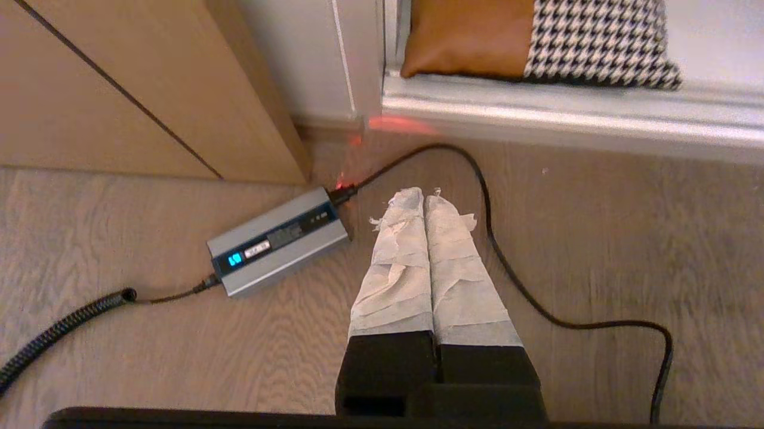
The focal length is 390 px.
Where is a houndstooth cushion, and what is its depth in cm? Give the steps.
Position in the image: (598, 37)
Endpoints: (531, 37), (666, 44)
Size in pixels = √((666 - 531)² + (44 - 37)²) = 135 px
Actual size ≈ 21.1 cm
Distance from the camera = focal length × actual size / size in pixels = 390 × 21.1 / 135 = 61.0 cm
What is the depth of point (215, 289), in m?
0.665
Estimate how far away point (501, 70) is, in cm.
60.9
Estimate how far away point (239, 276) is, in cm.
61.9
